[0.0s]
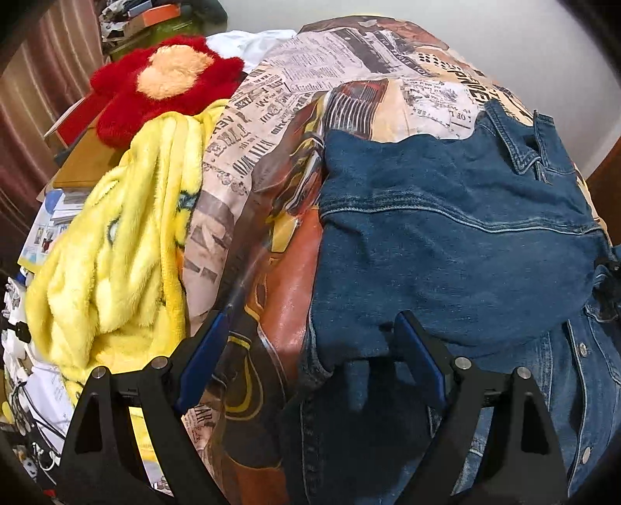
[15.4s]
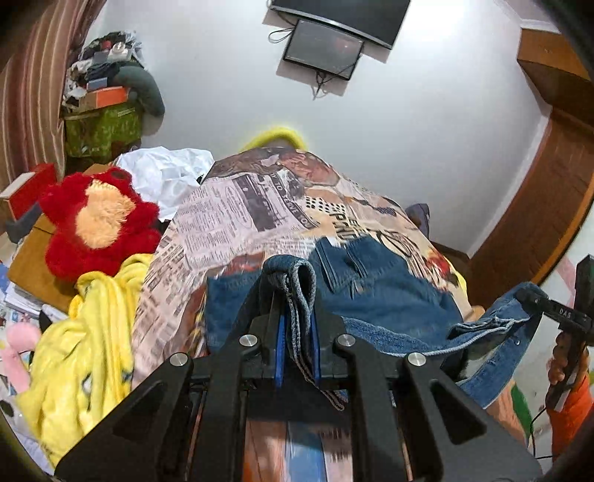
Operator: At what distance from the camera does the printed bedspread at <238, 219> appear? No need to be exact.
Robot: Around 483 millimeters.
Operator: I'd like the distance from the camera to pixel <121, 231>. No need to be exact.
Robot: It's roughly 347 millimeters from the lens.
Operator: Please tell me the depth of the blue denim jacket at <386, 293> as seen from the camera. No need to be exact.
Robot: It's about 369 millimeters away.
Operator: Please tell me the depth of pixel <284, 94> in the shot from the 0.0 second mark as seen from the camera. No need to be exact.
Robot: Pixel <284, 94> in the shot from the 0.0 second mark sits about 262 millimeters away.
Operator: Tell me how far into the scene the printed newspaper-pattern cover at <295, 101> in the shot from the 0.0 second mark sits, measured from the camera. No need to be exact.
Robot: It's 253 millimeters away.
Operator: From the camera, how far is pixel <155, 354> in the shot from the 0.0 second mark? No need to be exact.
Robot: It's roughly 143 millimeters from the lens.
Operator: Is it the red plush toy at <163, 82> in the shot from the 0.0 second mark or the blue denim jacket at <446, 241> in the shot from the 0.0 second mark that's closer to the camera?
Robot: Closer: the blue denim jacket
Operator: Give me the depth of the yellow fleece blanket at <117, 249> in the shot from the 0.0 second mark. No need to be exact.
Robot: Roughly 123 millimeters.
